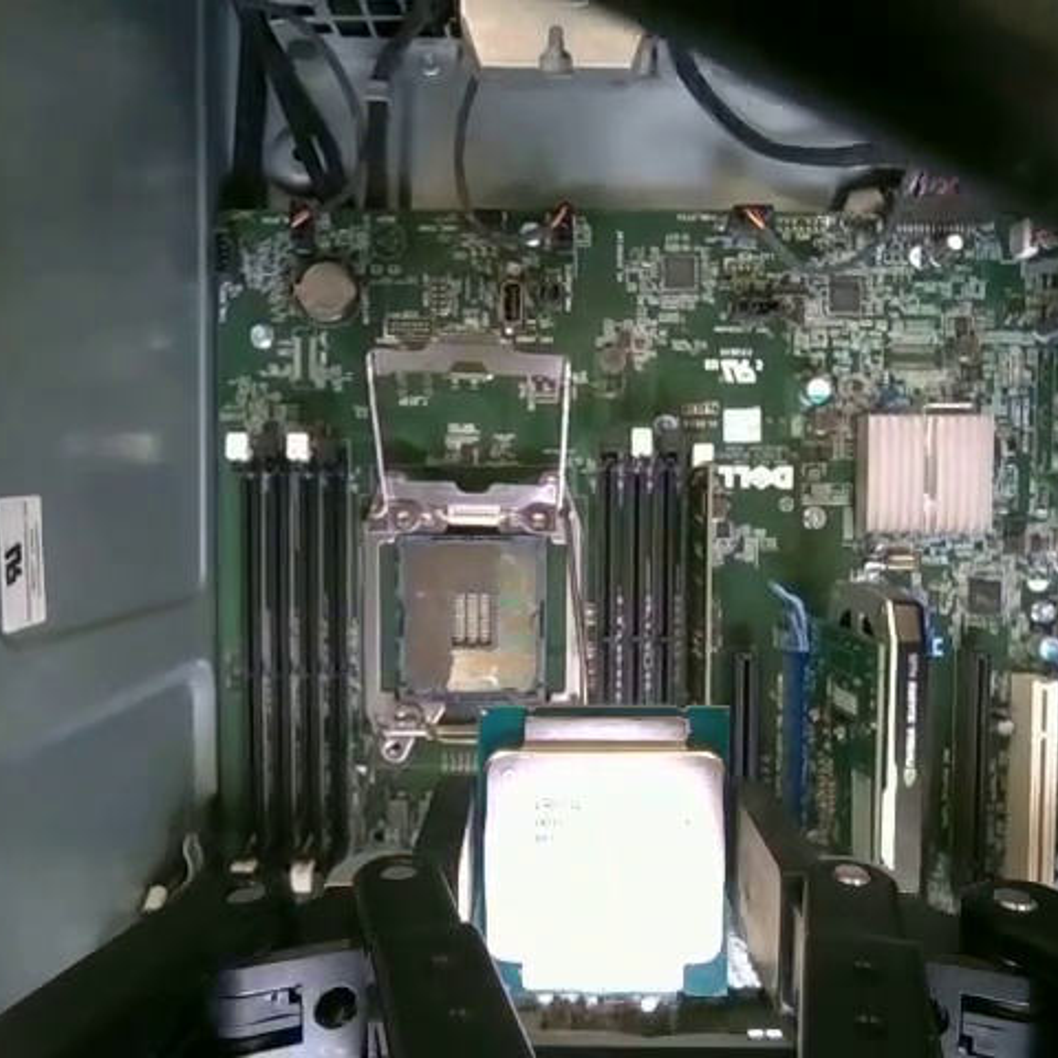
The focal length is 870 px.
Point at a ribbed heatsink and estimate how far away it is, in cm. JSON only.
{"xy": [922, 472], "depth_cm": 29.5}
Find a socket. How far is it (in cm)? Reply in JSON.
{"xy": [466, 616], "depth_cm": 30.5}
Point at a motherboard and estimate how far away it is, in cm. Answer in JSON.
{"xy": [799, 329], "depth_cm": 30.4}
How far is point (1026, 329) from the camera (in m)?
0.304
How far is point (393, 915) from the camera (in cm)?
9.6
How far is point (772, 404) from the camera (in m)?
0.305
